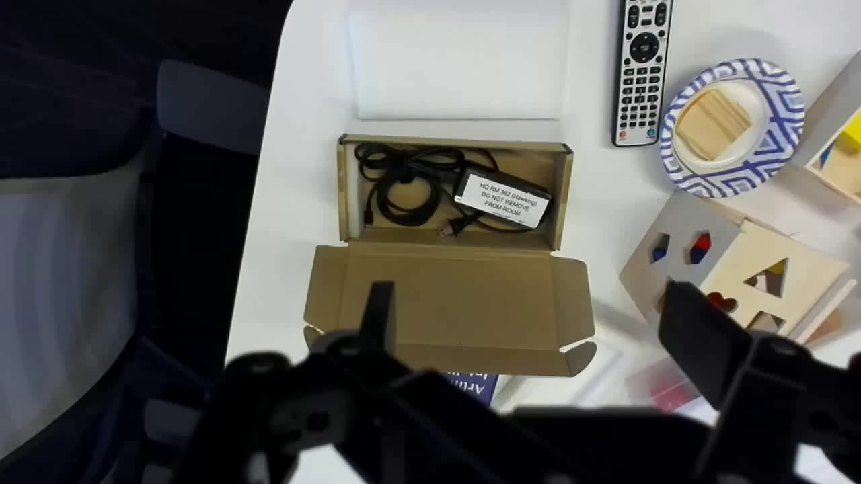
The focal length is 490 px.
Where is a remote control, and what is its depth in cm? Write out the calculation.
Pixel: (644, 29)
Edge pixels: (618, 71), (664, 74)
Size in pixels = sqrt((664 - 618)**2 + (74 - 71)**2) = 46 px
Actual size ~ 4.9 cm
Distance from the camera = focal length * actual size / size in pixels = 490 * 4.9 / 46 = 52.2 cm
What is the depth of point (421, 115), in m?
0.565
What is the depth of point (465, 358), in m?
0.514
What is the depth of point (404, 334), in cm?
52.6
